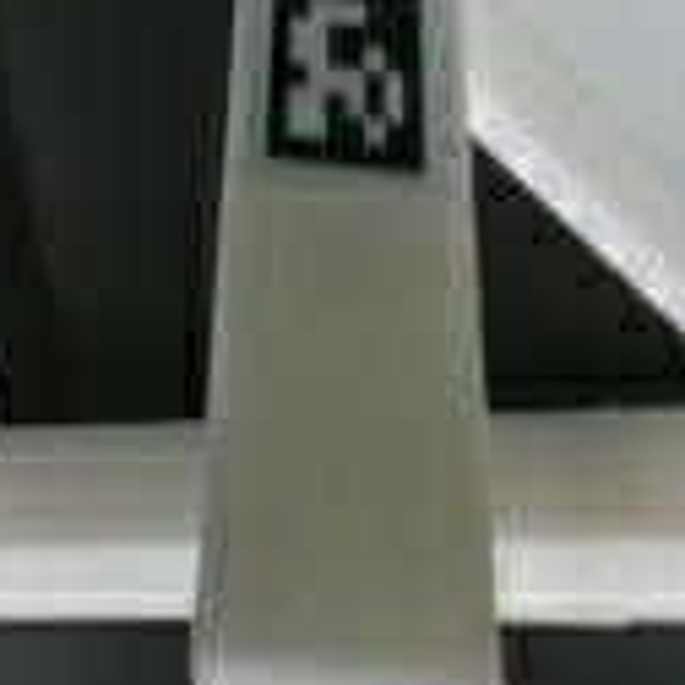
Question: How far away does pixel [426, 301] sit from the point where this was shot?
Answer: 10.2 cm

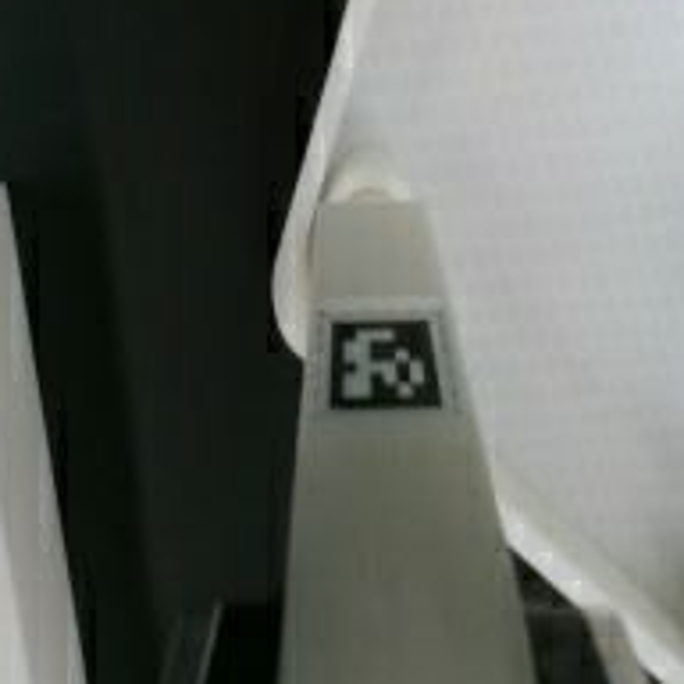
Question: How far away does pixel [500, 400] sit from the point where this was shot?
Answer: 20.8 cm

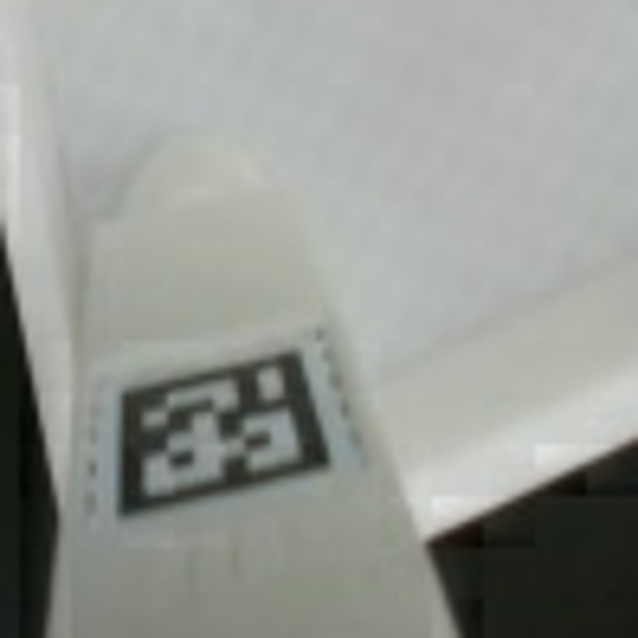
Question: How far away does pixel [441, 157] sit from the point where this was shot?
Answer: 18.3 cm

